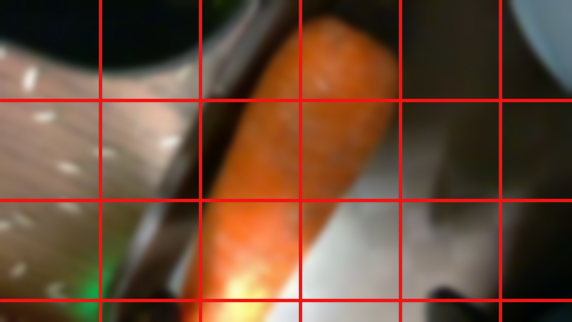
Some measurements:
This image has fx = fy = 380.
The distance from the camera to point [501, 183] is 10.2 centimetres.
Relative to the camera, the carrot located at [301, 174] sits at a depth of 7.6 centimetres.
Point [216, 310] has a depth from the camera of 9.2 centimetres.
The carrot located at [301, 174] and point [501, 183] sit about 6.3 centimetres from each other.
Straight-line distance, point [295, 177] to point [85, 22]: 6.5 centimetres.
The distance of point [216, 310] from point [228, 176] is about 3.5 centimetres.
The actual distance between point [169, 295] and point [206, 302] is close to 0.9 centimetres.
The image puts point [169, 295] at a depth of 9.0 centimetres.
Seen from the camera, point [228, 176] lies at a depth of 8.3 centimetres.
